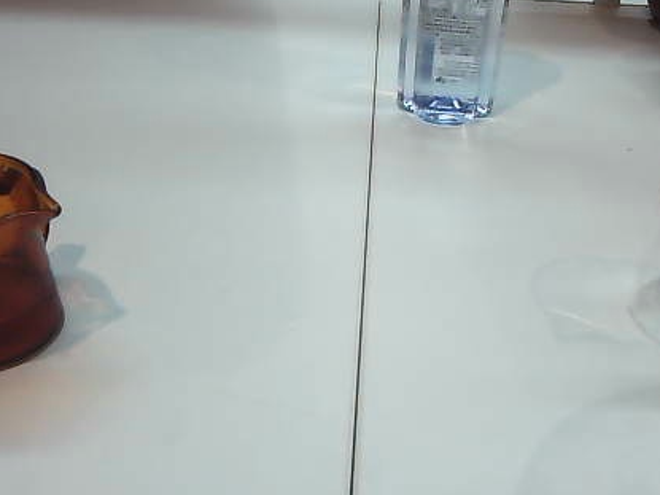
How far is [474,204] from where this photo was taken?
0.373 meters

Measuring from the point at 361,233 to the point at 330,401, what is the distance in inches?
4.36

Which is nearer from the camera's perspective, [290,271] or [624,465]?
[624,465]

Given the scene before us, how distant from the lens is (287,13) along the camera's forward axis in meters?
0.603

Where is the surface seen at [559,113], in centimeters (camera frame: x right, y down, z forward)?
(14.8, -8.6, 46.3)

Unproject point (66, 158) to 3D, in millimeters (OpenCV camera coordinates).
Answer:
(-141, -47, 407)

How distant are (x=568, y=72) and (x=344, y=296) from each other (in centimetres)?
30.3

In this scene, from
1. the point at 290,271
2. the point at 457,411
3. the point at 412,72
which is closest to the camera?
the point at 457,411

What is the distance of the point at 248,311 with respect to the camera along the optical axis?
30.3 centimetres

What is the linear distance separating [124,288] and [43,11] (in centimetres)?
36.5

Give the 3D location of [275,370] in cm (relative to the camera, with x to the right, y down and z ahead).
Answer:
(-2.1, 4.7, 27.5)

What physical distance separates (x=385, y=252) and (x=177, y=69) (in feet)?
0.802

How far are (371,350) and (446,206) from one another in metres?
0.116

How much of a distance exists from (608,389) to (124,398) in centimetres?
17.9

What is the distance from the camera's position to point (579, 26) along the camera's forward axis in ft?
1.963

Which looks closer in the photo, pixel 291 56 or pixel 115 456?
pixel 115 456

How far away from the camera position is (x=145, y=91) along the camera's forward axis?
47.7cm

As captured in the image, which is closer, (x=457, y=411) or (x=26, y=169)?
(x=457, y=411)

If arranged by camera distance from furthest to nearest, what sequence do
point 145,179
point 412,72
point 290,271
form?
point 412,72 > point 145,179 > point 290,271

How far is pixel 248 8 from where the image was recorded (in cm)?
61.1

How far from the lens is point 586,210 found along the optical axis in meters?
0.370

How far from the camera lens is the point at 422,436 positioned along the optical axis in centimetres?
24.8

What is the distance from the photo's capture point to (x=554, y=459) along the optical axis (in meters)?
0.240
